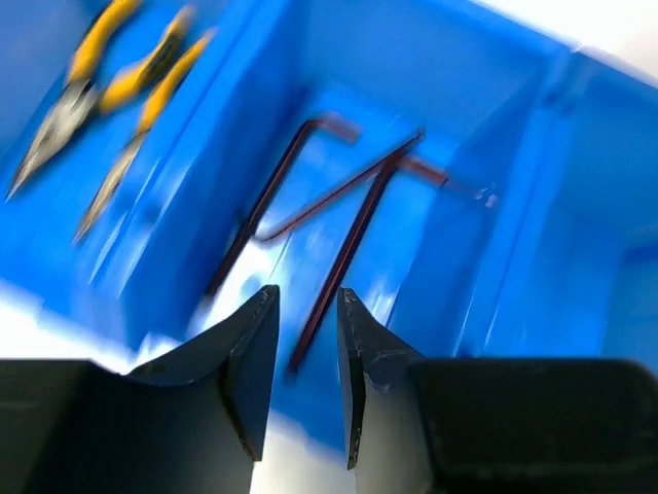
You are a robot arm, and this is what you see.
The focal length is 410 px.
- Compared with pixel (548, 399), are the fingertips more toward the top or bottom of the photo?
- The fingertips are nearer the top of the photo than pixel (548, 399).
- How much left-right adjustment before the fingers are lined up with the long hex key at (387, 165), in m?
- Something like 0.052 m right.
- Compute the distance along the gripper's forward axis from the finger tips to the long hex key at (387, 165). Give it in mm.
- About 154 mm, forward only.
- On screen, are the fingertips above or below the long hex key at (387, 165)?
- The fingertips appear below the long hex key at (387, 165) in the camera image.
